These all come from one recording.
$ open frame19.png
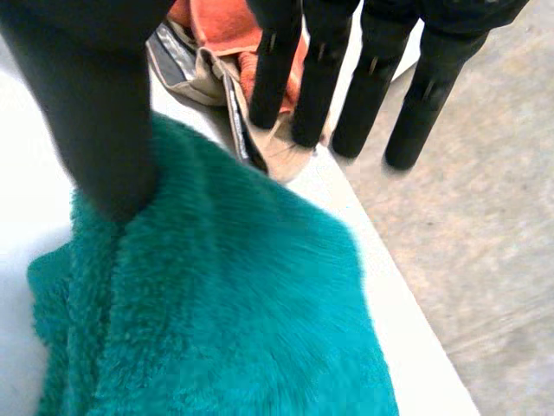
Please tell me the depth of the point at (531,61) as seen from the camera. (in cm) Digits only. 64.1
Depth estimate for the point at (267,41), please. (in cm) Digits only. 13.8
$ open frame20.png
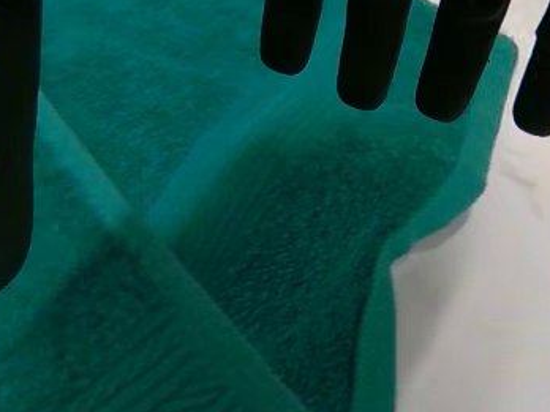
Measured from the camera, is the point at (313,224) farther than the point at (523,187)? Nope
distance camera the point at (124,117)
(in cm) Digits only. 22.9
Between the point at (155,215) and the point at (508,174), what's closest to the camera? point at (155,215)
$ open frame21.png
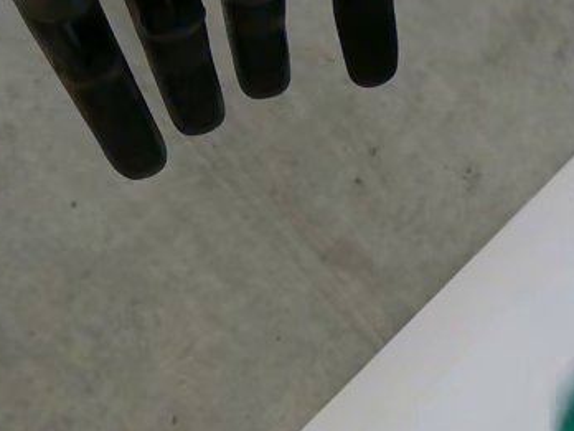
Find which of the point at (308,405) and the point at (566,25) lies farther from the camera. point at (566,25)
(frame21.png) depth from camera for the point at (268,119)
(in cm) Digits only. 69.6
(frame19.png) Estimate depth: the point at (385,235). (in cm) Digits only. 71.3
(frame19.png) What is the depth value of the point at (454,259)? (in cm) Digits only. 60.9
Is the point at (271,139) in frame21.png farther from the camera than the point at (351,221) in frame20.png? Yep
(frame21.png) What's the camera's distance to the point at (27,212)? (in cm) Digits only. 63.6
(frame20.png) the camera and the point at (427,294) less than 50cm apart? Yep
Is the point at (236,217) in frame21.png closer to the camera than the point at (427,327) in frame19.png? Nope
